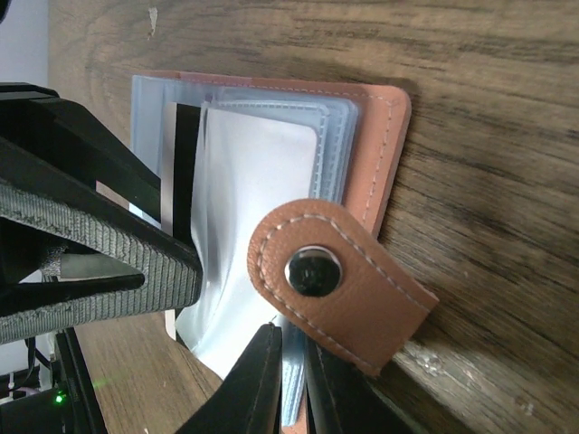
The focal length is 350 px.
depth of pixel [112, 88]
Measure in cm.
24.0 centimetres
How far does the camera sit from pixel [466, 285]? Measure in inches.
2.7 inches
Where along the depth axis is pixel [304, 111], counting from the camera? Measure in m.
0.086 metres
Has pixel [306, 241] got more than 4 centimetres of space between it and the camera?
yes
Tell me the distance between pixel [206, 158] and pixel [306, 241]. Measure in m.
0.062 metres
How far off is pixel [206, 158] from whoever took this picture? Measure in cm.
11.1 centimetres
